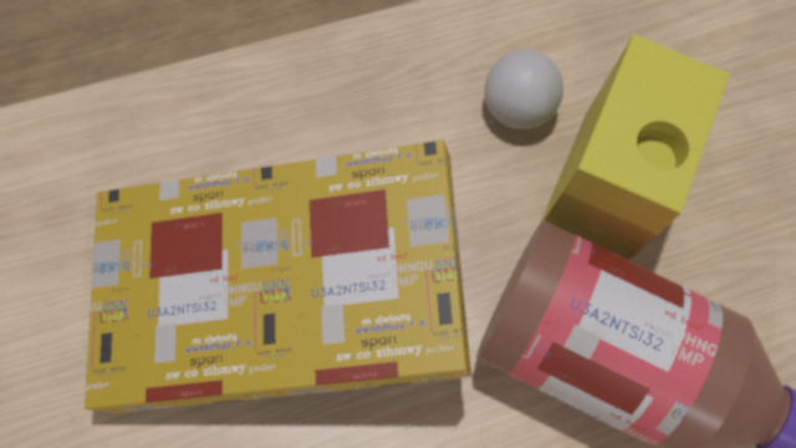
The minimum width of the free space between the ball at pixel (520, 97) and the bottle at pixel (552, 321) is 6 centimetres.
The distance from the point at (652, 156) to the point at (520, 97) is 7 centimetres.
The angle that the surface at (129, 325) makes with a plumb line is 74°.
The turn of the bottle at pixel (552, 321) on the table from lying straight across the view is 26°.
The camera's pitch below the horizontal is 70°.
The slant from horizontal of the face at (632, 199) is 89°.
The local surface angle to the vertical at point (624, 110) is 90°.
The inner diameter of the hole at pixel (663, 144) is 2 centimetres.
